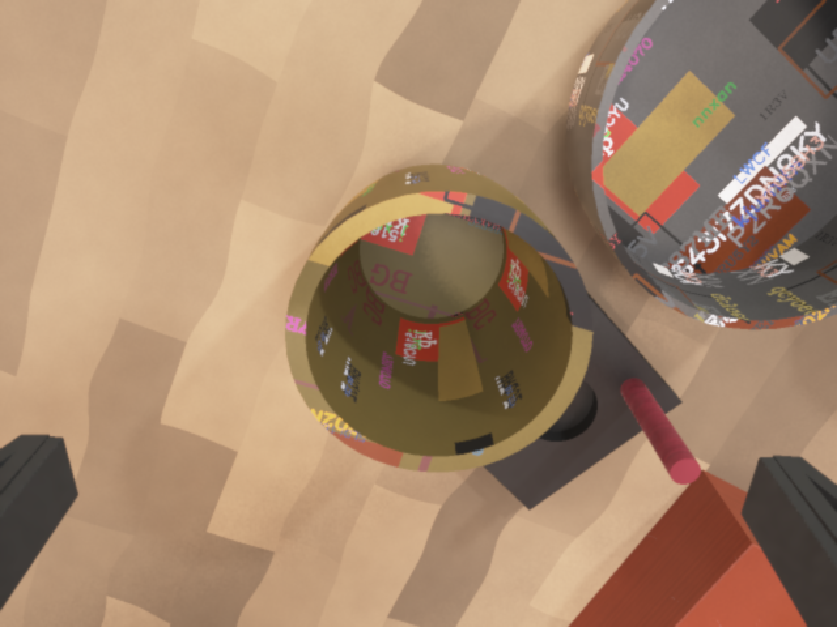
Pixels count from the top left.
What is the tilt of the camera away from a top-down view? 22°
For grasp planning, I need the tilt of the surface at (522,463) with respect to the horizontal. 0°
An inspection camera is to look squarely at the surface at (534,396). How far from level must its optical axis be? 0°
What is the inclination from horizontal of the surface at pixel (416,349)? 81°
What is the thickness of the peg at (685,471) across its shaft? 0.9 centimetres
